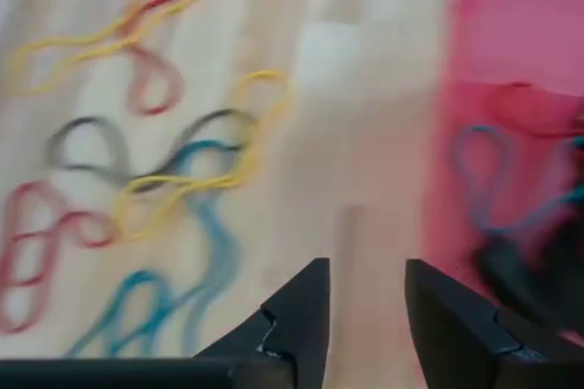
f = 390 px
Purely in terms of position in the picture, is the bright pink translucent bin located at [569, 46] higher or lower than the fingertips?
higher

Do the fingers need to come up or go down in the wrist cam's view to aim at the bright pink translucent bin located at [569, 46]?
up

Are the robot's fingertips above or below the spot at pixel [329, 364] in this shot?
above

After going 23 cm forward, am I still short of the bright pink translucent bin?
no

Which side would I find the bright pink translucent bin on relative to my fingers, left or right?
right

